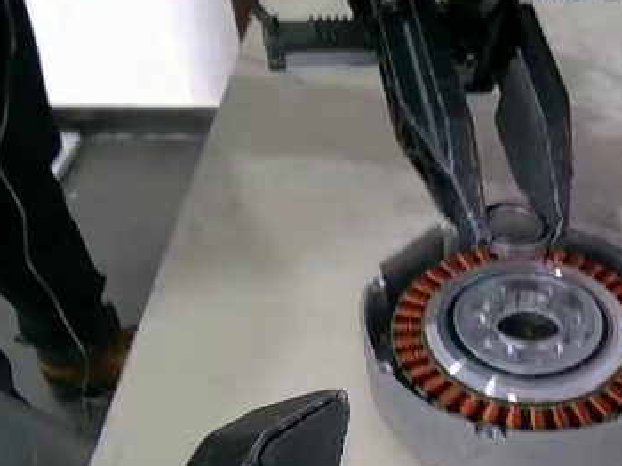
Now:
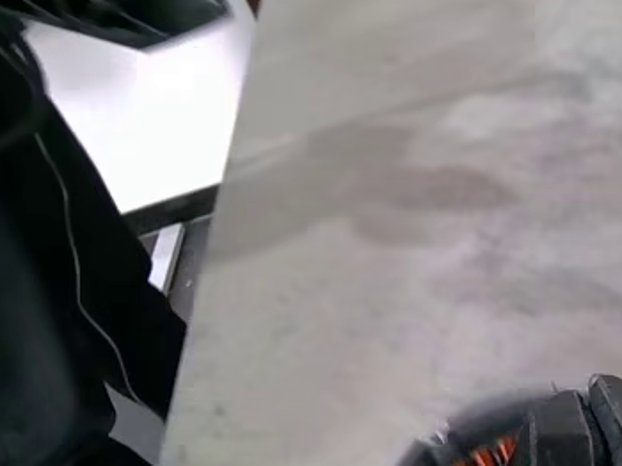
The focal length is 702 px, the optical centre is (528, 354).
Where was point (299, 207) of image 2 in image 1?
[317, 86]
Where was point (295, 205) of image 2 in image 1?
[314, 84]
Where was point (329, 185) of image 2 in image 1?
[347, 78]
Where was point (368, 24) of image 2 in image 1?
out of view
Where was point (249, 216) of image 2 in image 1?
[269, 81]
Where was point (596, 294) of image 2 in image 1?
hidden
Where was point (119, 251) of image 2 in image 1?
[44, 125]
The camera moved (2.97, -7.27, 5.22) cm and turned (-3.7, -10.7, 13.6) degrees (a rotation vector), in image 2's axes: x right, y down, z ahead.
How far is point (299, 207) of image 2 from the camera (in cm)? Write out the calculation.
Match in image 1: (317, 86)
Lens distortion: small
Without the rotation = (317, 86) rotated by (3.7, 10.7, -13.6) degrees = (389, 88)
Shift in y = 88 − 207 = -119 px
Pixels from centre = 88 − 354 = -266 px
Depth = (focal length × move down − pixels from centre × move ahead) ÷ shift = (702 × (-7.27) − (-266) × 5.22) ÷ (-119) = (-5103.54 − (-1388.52)) ÷ (-119) = -3715.02 ÷ (-119) = 31.2 cm
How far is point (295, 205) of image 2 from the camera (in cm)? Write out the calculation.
Match in image 1: (314, 84)
Lens distortion: small
Without the rotation = (314, 84) rotated by (3.7, 10.7, -13.6) degrees = (386, 87)
Shift in y = 87 − 205 = -118 px
Pixels from centre = 87 − 354 = -267 px
Depth = (focal length × move down − pixels from centre × move ahead) ÷ shift = (702 × (-7.27) − (-267) × 5.22) ÷ (-118) = (-5103.54 − (-1393.74)) ÷ (-118) = -3709.8 ÷ (-118) = 31.4 cm
